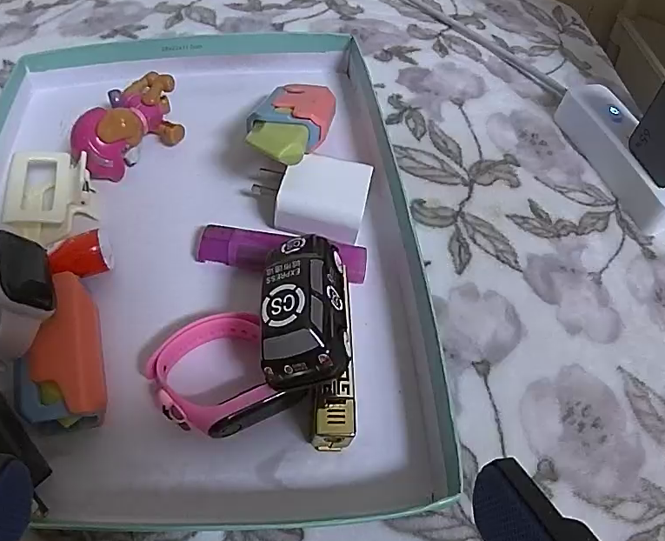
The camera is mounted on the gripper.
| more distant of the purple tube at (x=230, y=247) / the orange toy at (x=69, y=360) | the purple tube |
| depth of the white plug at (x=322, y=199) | 25.2 centimeters |
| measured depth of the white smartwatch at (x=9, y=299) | 18.0 centimeters |
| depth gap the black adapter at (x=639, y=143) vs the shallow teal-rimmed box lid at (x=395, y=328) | 5.3 centimeters |
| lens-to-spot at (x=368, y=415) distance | 22.4 centimeters |
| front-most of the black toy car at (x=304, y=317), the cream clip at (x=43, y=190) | the black toy car |
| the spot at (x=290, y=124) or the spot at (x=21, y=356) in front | the spot at (x=21, y=356) |
